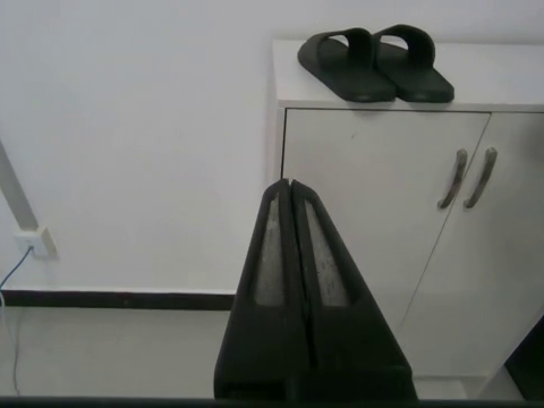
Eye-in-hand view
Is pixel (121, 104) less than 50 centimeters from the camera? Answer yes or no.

No

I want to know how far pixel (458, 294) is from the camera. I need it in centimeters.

59.4

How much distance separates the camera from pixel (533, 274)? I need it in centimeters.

57.0

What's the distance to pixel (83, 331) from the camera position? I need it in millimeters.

909

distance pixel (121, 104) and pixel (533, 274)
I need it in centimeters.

72.3

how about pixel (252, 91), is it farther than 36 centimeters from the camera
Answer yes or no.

Yes

